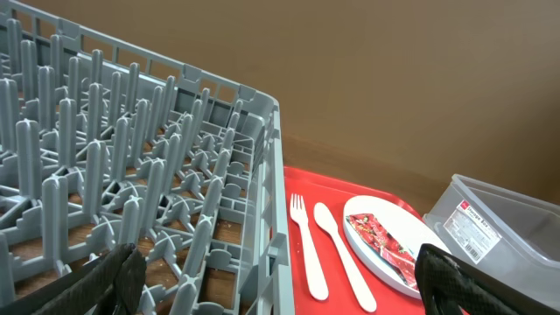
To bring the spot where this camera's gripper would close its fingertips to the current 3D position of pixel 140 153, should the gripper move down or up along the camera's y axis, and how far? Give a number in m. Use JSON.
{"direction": "up", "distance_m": 0.039}

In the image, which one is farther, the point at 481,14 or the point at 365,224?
the point at 481,14

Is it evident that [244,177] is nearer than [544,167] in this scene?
Yes

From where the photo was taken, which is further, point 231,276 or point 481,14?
point 481,14

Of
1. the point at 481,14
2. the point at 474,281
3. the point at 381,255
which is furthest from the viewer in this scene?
the point at 481,14

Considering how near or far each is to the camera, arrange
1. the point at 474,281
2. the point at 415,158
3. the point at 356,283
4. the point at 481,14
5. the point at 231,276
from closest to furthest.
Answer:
the point at 474,281 → the point at 231,276 → the point at 356,283 → the point at 481,14 → the point at 415,158

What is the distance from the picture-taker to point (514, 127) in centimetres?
68.5

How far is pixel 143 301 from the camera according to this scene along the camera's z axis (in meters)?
0.21

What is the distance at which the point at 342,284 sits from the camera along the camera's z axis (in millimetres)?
322

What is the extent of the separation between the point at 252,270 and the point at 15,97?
271 mm

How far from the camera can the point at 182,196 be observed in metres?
0.33

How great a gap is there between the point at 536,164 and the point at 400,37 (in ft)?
1.82

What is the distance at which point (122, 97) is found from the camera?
0.43m

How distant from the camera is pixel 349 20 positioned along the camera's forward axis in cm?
52.9

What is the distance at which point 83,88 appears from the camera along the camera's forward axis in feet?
1.38

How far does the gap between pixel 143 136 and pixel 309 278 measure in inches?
10.06

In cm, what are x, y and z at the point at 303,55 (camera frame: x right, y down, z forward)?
(4.4, -20.1, 55.5)

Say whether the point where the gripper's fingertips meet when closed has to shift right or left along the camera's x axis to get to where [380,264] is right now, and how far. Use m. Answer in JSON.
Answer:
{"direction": "right", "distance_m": 0.129}

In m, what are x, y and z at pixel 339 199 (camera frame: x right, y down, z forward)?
(0.099, 0.068, 0.474)

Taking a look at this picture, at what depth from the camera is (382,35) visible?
548mm

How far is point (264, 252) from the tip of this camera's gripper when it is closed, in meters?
0.13

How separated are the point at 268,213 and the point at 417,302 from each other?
23.4 centimetres

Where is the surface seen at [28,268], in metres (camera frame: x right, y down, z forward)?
(-0.186, 0.081, 0.208)

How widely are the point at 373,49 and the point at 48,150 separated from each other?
1.791 ft

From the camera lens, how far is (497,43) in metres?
0.57

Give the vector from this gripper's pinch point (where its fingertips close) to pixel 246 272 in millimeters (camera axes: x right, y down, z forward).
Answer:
(-29, 65, 148)

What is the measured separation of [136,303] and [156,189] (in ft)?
0.57
